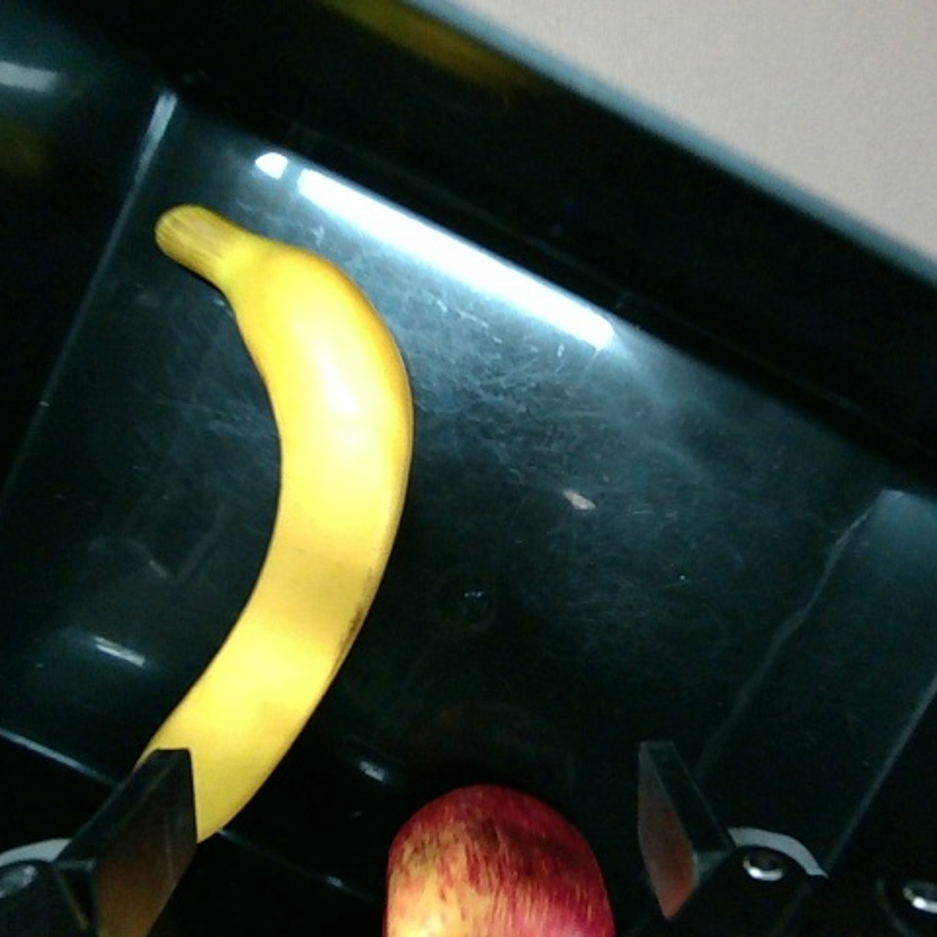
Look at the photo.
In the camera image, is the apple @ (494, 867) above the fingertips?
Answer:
No.
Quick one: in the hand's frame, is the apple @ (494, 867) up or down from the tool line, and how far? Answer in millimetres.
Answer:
Down 43 millimetres.
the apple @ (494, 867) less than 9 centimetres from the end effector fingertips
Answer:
Yes.
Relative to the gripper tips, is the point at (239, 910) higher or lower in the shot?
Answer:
Lower.
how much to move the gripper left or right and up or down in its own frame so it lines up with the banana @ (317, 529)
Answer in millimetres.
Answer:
Left 30 millimetres, then up 45 millimetres.
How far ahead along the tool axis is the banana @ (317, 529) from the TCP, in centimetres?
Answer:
4.0 centimetres.
